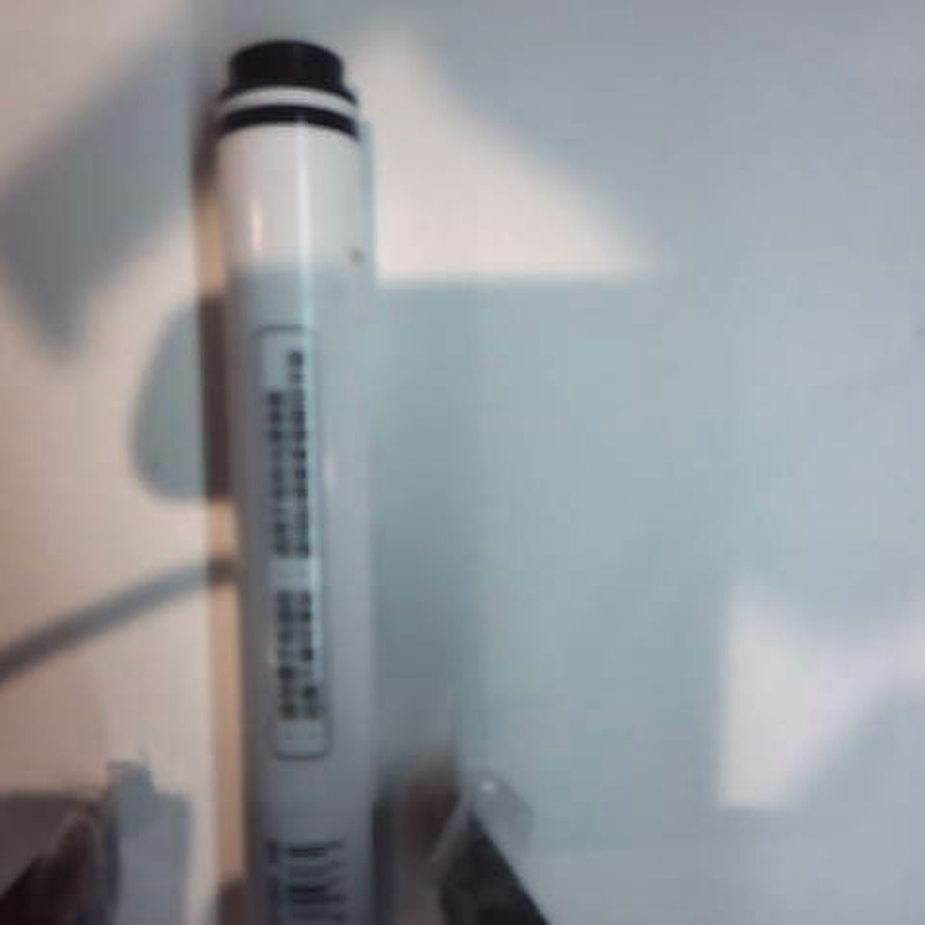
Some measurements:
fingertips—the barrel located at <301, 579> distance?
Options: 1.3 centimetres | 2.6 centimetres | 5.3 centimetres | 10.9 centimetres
2.6 centimetres
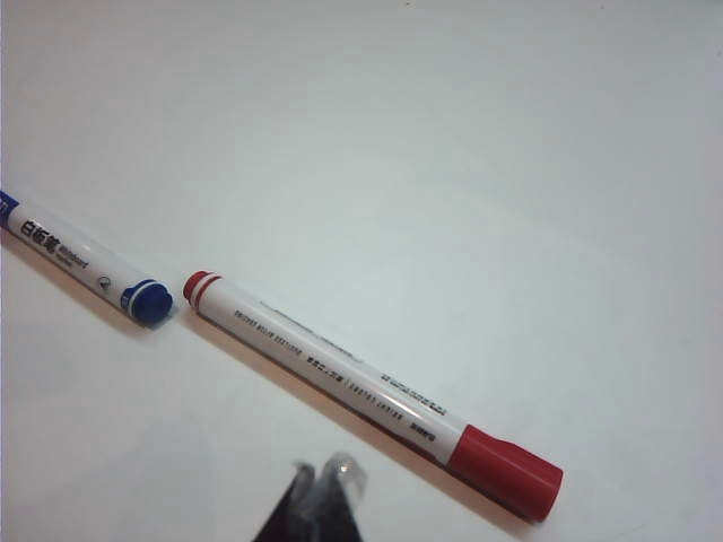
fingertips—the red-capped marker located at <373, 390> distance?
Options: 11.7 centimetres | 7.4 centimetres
7.4 centimetres
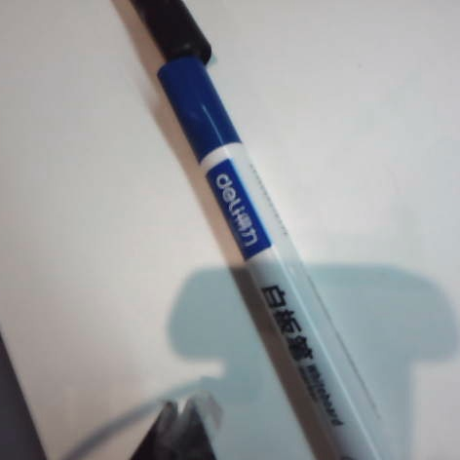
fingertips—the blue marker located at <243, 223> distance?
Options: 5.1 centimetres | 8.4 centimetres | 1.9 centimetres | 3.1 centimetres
5.1 centimetres
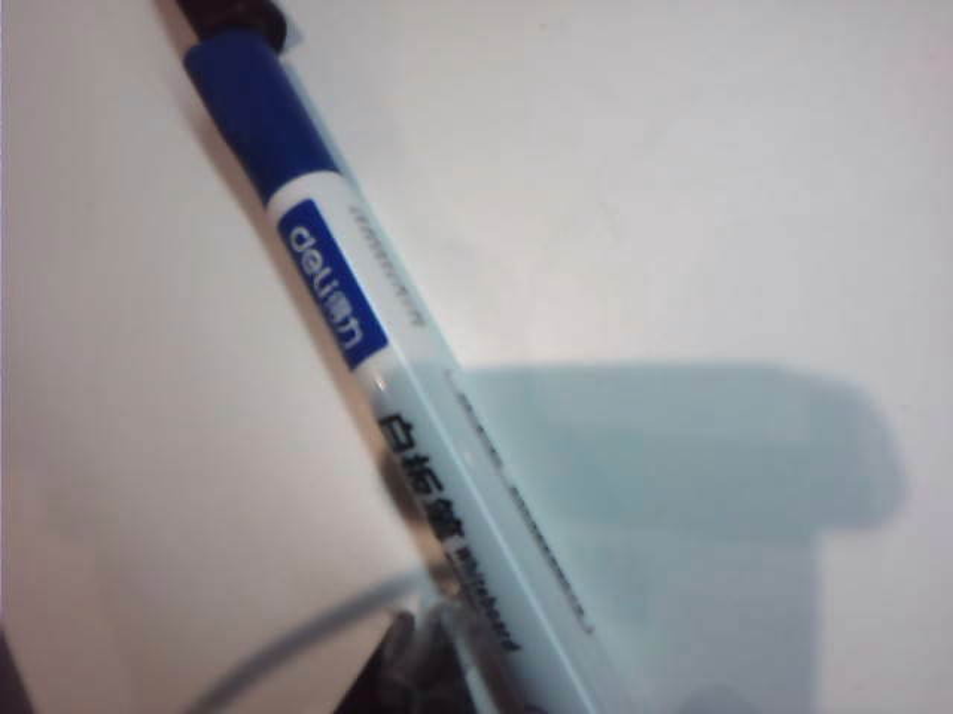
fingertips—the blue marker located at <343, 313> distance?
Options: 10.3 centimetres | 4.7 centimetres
4.7 centimetres
